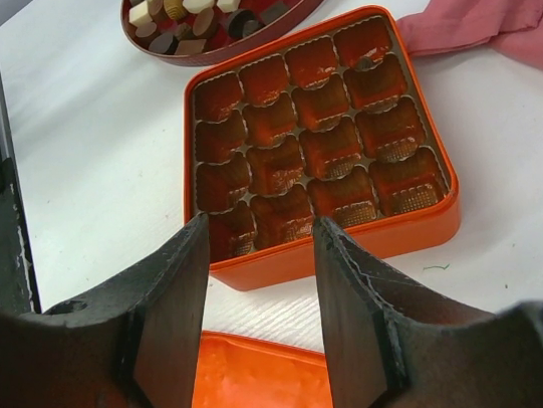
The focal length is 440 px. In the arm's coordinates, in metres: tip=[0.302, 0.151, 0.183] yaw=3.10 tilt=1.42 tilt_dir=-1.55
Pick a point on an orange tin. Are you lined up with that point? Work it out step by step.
Orange tin: at (312, 143)
Spot straight below the gripper: (357, 322)
Gap right in the picture ≈ -0.016 m
Gap up in the picture ≈ 0.130 m
Picture right, in the arm's axes = (cos(yaw), sin(yaw)) = (cos(3.10), sin(3.10)) = (-0.999, 0.042)
Picture up, in the arm's axes = (-sin(yaw), cos(yaw)) = (-0.042, -0.999)
Move = gap right × picture right + gap up × picture up = -0.016 × (-0.999, 0.042) + 0.130 × (-0.042, -0.999) = (0.011, -0.131) m
Target = tip + move = (0.302, 0.151) + (0.011, -0.131) = (0.313, 0.020) m
Distance to move = √(0.011² + (-0.131)²) = 0.131 m
Lined up (within 0.02 m)? 0.131 ≥ 0.02, so no
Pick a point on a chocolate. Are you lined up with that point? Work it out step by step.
Chocolate: at (165, 43)
Spot straight below the gripper: (357, 322)
Gap right in the picture ≈ -0.179 m
Gap up in the picture ≈ 0.311 m
Picture right, in the arm's axes = (cos(yaw), sin(yaw)) = (cos(3.10), sin(3.10)) = (-0.999, 0.042)
Picture up, in the arm's axes = (-sin(yaw), cos(yaw)) = (-0.042, -0.999)
Move = gap right × picture right + gap up × picture up = -0.179 × (-0.999, 0.042) + 0.311 × (-0.042, -0.999) = (0.166, -0.318) m
Target = tip + move = (0.302, 0.151) + (0.166, -0.318) = (0.468, -0.167) m
Distance to move = √(0.166² + (-0.318)²) = 0.359 m
Lined up (within 0.02 m)? 0.359 ≥ 0.02, so no
